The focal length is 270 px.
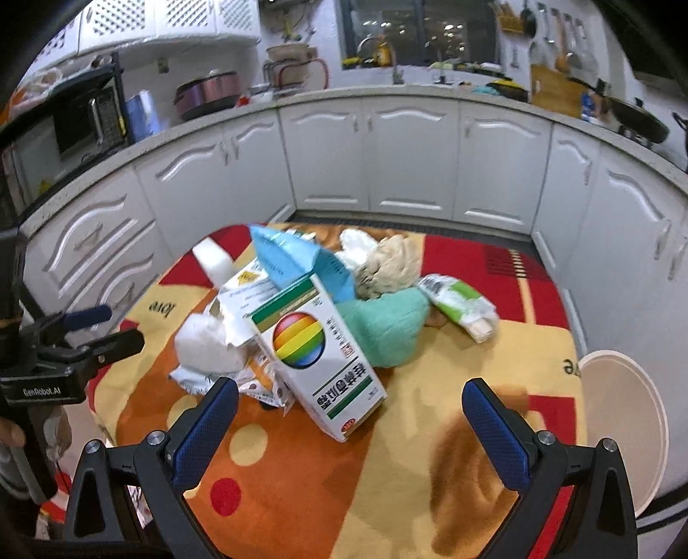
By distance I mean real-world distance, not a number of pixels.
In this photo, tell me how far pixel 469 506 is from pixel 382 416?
96 millimetres

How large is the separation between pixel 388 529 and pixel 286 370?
12.5 centimetres

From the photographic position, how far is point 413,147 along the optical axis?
106.8 cm

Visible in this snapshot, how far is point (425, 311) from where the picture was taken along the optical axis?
20.7 centimetres

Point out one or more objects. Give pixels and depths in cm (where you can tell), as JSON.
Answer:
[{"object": "beige wad", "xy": [389, 265], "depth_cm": 22.4}, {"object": "round white bin", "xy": [619, 426]}, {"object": "medicine box", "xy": [318, 348], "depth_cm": 15.9}, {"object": "teal cloth", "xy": [387, 327], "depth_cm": 19.2}, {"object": "green wrapper", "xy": [460, 301], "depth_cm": 20.2}]

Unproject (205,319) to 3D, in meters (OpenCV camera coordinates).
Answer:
(-0.114, 0.012, 0.193)

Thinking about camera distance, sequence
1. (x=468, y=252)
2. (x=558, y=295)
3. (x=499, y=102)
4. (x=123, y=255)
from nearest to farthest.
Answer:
(x=558, y=295) → (x=468, y=252) → (x=123, y=255) → (x=499, y=102)

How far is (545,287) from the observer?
0.259m

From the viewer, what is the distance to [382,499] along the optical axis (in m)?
0.140

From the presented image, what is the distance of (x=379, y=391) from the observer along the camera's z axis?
177 mm

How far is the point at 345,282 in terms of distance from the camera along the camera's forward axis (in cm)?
24.3

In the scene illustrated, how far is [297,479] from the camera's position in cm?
15.4

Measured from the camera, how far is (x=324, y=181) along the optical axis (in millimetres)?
1347

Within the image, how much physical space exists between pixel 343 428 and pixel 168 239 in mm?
861

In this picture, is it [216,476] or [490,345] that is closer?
[216,476]

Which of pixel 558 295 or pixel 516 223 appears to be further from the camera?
pixel 516 223

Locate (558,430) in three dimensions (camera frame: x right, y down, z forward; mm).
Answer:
(173, 102, 146)

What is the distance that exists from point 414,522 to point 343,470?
0.206ft
